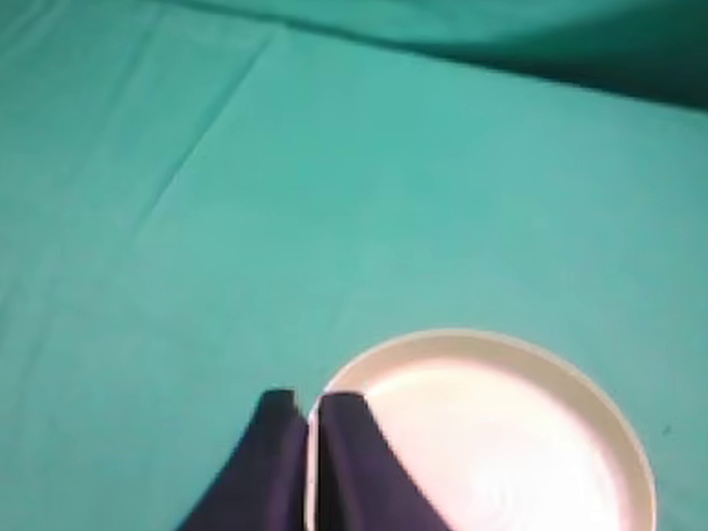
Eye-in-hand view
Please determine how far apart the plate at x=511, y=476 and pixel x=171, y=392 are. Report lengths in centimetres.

20.6 centimetres

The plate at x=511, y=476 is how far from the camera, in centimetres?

52.2 centimetres

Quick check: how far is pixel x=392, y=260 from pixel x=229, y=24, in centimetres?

34.6 centimetres

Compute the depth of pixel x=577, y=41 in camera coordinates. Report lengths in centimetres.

79.2 centimetres

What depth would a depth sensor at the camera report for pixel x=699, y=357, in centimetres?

58.9 centimetres

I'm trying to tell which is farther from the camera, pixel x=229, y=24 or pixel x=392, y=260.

pixel x=229, y=24

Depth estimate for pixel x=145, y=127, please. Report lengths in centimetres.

73.8 centimetres

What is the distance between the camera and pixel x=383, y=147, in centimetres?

72.6 centimetres

